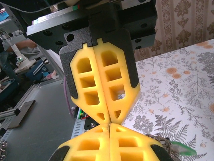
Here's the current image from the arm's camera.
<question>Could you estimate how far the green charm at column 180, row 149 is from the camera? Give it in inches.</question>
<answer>12.0 inches</answer>
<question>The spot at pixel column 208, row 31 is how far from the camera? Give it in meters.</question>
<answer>0.638 meters</answer>
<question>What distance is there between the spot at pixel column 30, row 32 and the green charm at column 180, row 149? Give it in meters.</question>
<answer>0.369 meters</answer>
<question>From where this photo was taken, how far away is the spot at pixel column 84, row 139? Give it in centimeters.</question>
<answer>7.1 centimeters</answer>
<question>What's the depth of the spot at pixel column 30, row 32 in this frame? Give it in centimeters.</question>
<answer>9.7 centimeters</answer>
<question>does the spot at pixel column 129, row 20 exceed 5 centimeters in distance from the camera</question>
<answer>yes</answer>
